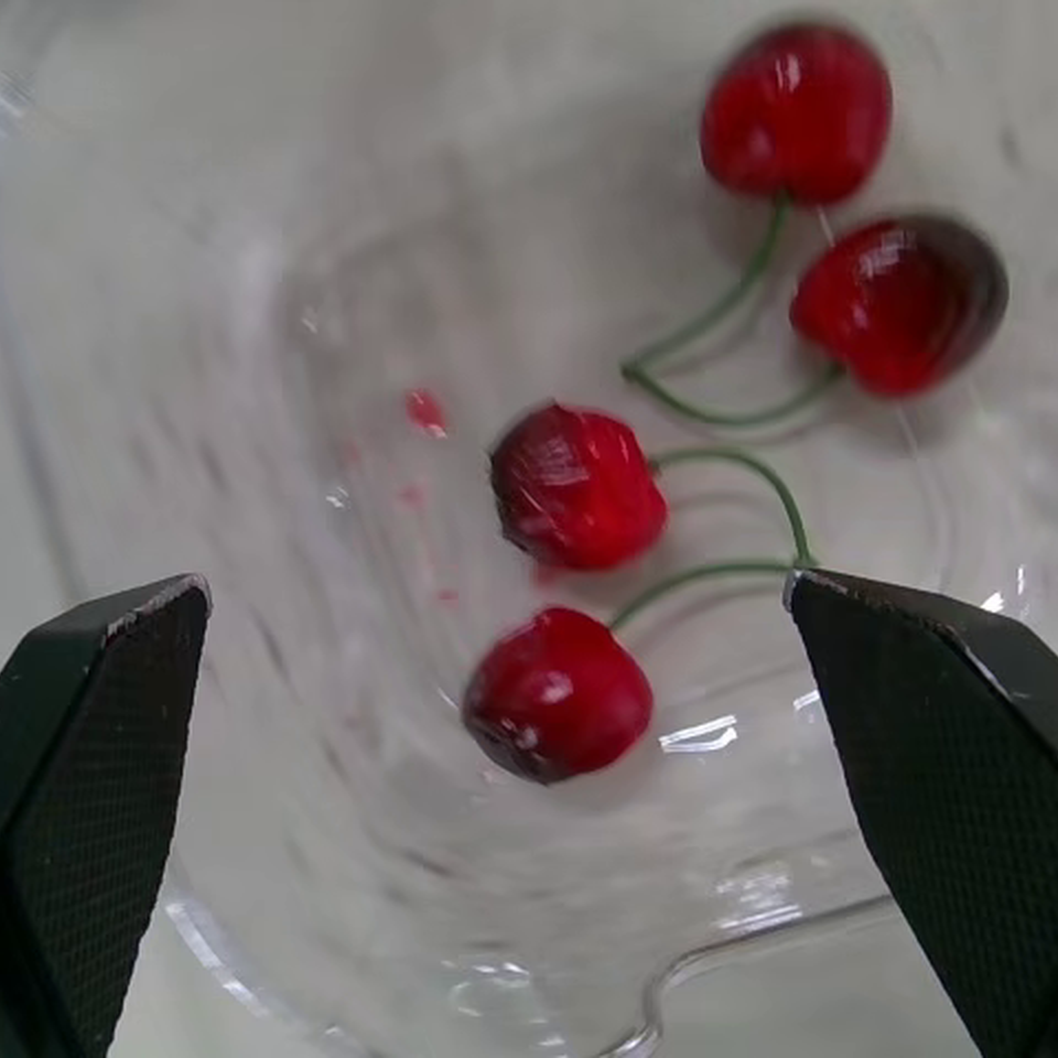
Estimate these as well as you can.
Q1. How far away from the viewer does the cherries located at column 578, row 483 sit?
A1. approximately 0.153 metres

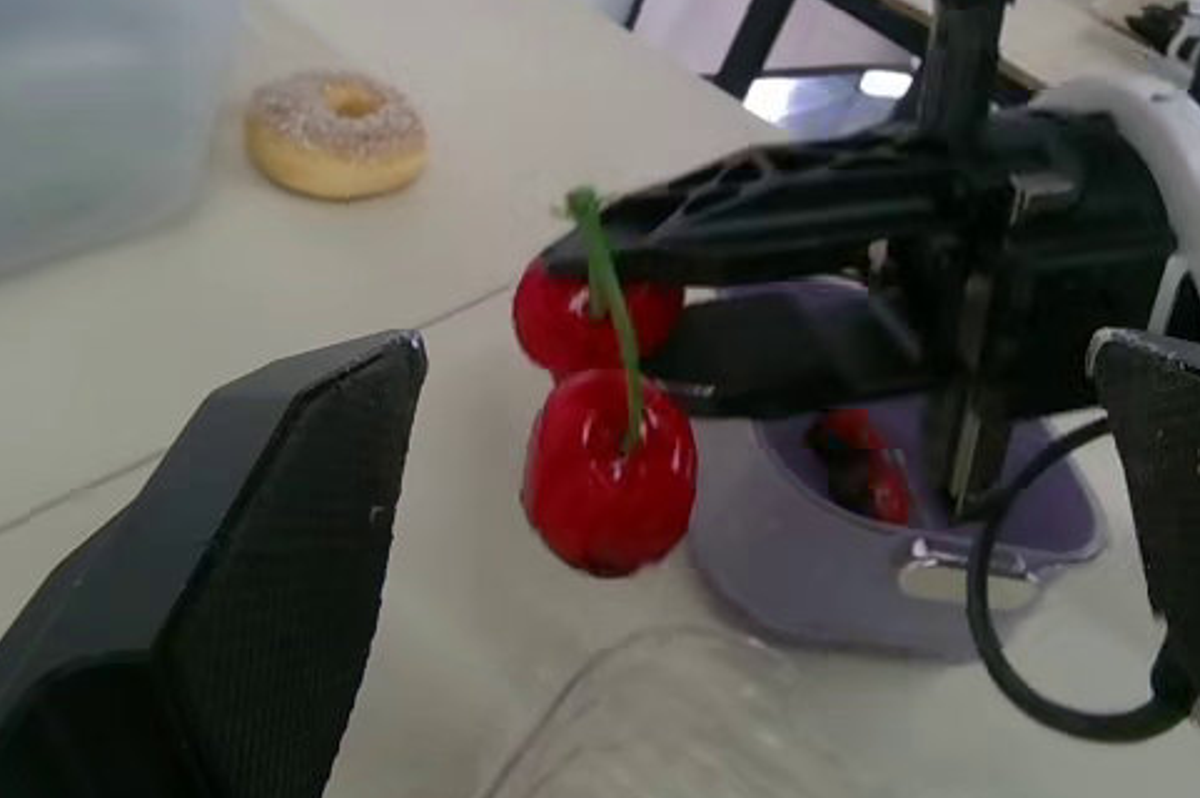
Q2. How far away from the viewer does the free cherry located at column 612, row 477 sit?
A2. approximately 0.136 metres

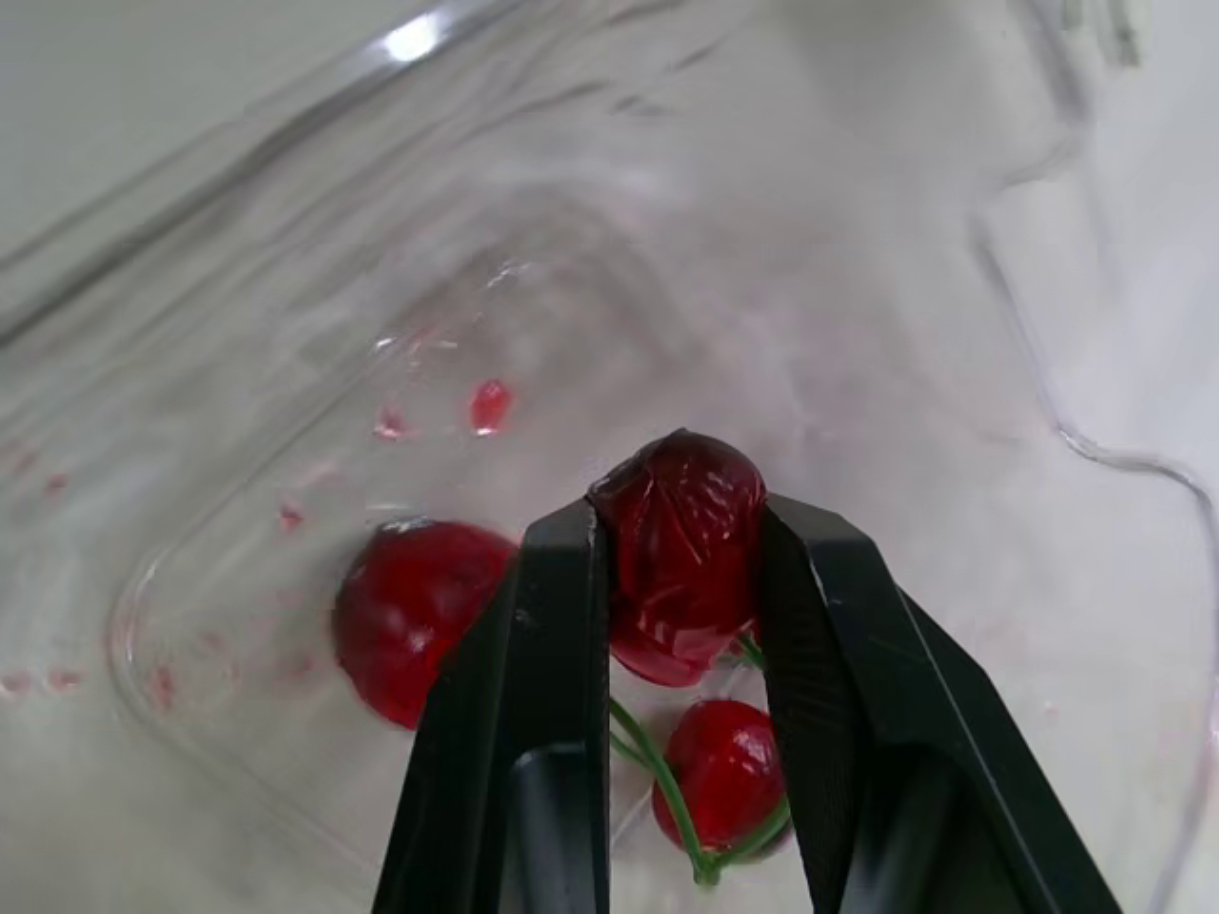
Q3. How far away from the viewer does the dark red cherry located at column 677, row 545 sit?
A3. approximately 0.086 metres

